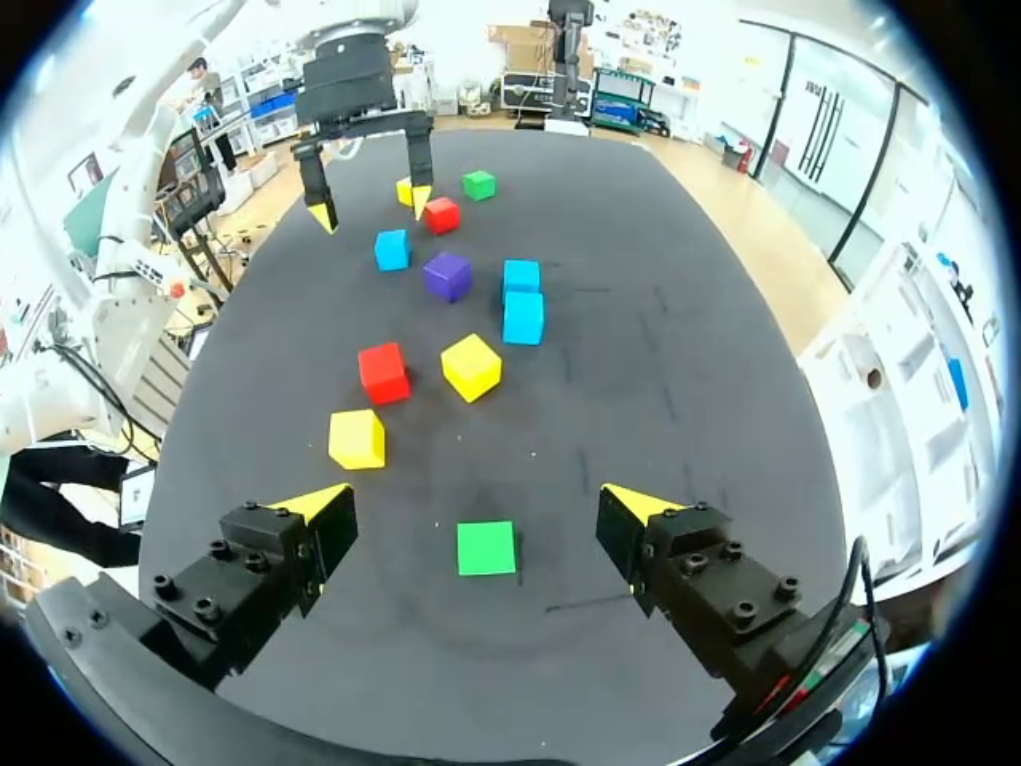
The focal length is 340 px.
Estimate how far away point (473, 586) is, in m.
0.18
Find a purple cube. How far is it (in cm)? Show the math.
Pixel: (449, 272)
Edge pixels: (425, 277), (471, 277)
Span in pixels = 471 − 425 = 46 px
Real span ≈ 4.1 cm
Distance from the camera = focal length × real span / span in pixels = 340 × 4.1 / 46 = 30.3 cm
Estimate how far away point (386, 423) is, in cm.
23.6
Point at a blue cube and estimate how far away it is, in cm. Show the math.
Pixel: (522, 307)
Edge pixels: (523, 292), (523, 343)
Span in pixels = 343 − 292 = 51 px
Real span ≈ 4.1 cm
Distance from the camera = focal length × real span / span in pixels = 340 × 4.1 / 51 = 27.3 cm
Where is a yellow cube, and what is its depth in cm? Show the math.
Pixel: (473, 367)
Edge pixels: (453, 347), (491, 388)
Span in pixels = √((491 − 453)² + (388 − 347)²) = 56 px
Real span ≈ 4.0 cm
Distance from the camera = focal length × real span / span in pixels = 340 × 4.0 / 56 = 24.3 cm
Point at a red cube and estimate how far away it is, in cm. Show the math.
Pixel: (380, 366)
Edge pixels: (375, 346), (391, 401)
Span in pixels = √((391 − 375)² + (401 − 346)²) = 57 px
Real span ≈ 4.1 cm
Distance from the camera = focal length × real span / span in pixels = 340 × 4.1 / 57 = 24.5 cm
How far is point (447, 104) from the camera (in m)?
2.95
